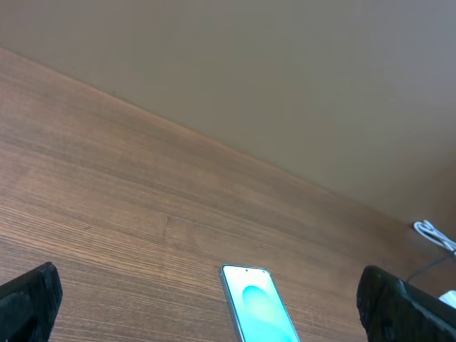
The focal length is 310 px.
What is the separation between the fingertips and the phone, in inches? Return JSON. -> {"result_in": 10.0}
